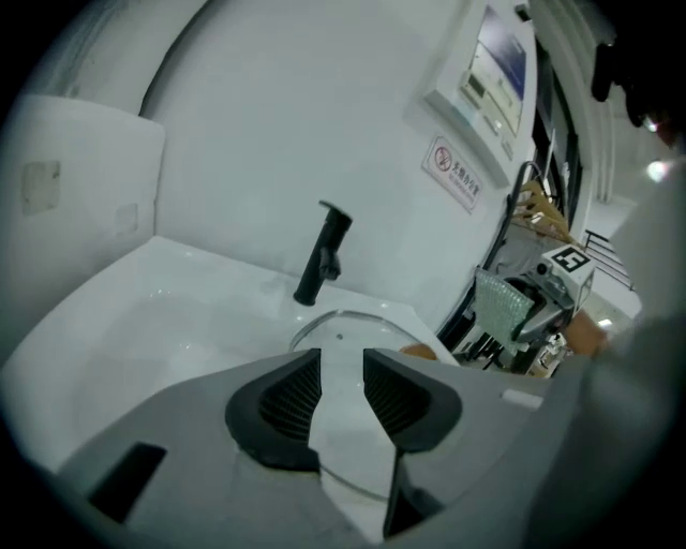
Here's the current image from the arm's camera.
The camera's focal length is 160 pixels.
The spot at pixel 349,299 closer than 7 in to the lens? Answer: No.
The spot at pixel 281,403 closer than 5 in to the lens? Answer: Yes.
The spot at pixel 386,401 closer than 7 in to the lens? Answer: Yes.
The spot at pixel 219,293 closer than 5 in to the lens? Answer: No.
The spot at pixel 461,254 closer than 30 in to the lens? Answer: Yes.
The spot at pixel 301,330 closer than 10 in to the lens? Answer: Yes.
